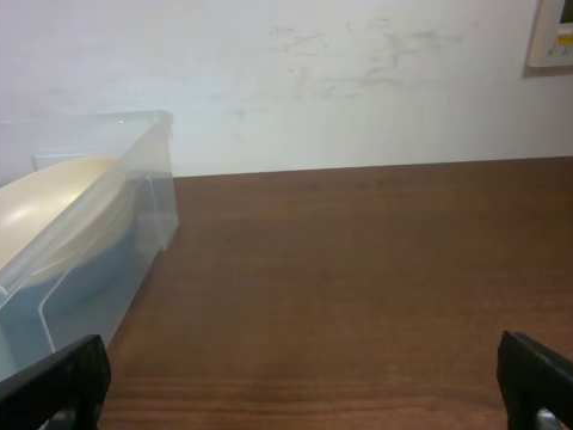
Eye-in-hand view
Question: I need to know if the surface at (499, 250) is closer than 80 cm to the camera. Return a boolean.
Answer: true

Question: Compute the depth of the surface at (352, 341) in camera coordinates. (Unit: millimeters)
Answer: 313 mm

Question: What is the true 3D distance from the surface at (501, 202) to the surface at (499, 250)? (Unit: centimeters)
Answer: 11.6 cm

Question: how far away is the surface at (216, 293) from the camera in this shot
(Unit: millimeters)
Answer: 376 mm

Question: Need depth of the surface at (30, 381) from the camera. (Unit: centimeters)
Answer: 7.1 cm

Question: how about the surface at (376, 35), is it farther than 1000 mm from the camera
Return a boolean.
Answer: false

